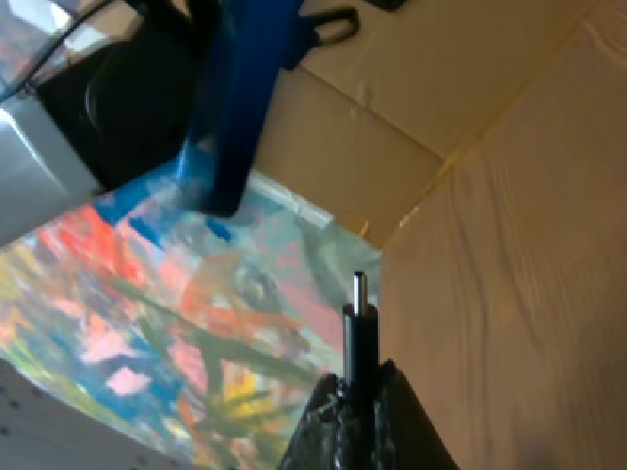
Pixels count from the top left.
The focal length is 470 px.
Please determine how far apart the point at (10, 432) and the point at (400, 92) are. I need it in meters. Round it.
0.61 meters.

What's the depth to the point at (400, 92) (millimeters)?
705 millimeters.

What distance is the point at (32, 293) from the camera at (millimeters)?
1139 millimeters.

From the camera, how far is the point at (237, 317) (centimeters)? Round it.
107 centimeters.

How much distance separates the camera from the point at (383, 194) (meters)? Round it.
0.81 meters.

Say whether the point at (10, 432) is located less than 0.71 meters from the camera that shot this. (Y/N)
Y.

